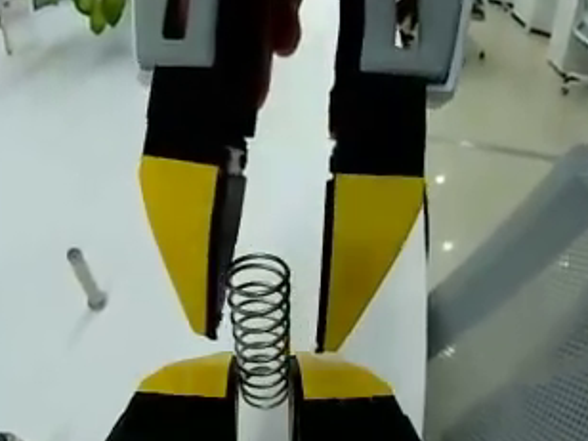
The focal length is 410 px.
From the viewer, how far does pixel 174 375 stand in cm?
9.1

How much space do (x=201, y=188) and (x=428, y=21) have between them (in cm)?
6.6

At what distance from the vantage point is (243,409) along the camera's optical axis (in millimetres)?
235

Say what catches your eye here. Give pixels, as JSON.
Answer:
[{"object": "spring", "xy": [264, 302]}, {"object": "mesh chair", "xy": [587, 344]}]

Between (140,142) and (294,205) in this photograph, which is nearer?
(294,205)

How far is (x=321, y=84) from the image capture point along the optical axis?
0.566m

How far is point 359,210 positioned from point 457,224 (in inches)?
62.24

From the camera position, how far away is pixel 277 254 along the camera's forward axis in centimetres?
33.2

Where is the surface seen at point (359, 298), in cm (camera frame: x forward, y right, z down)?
(9.2, 1.5, 1.8)

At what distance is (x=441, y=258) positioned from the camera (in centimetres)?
140.8

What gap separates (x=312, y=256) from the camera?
0.331 metres

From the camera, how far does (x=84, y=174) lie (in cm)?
39.8

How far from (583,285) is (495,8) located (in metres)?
5.724

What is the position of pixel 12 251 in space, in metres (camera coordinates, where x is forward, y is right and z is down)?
(0.311, -0.261, 0.037)

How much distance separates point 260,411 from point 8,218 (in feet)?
1.025

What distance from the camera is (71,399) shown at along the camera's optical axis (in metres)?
0.224

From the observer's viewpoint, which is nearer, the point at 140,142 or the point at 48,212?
the point at 48,212

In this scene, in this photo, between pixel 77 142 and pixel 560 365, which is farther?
pixel 77 142
